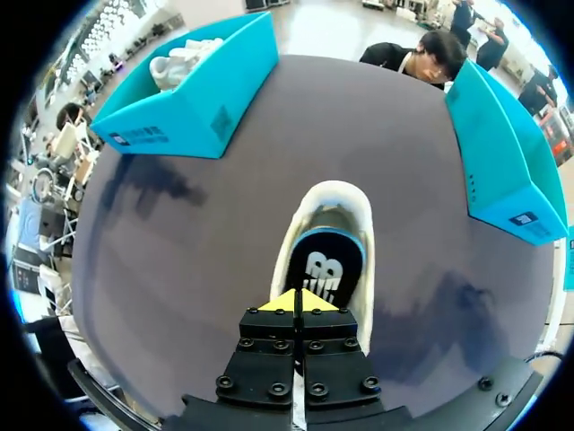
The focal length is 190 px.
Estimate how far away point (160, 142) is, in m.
0.232
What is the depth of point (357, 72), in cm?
30.0
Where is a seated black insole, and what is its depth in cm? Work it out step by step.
Location: (326, 264)
Edge pixels: (291, 253), (359, 275)
Apparent size = sqrt((359 - 291)**2 + (275 - 253)**2) = 71 px
Actual size ~ 5.2 cm
Depth = focal length * actual size / apparent size = 190 * 5.2 / 71 = 13.9 cm
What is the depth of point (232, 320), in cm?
20.9
